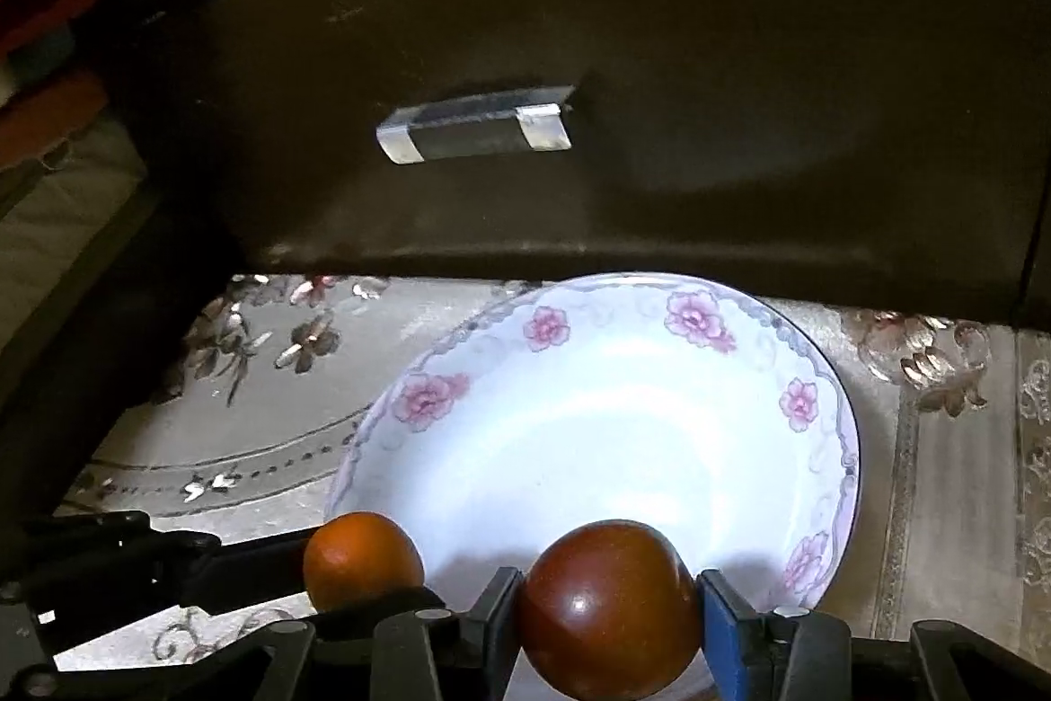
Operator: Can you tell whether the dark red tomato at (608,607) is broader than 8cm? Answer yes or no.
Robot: no
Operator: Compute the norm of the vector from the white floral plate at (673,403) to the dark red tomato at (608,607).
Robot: 13.7cm
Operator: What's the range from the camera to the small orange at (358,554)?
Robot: 16.8cm
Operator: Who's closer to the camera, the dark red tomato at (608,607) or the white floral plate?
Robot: the dark red tomato
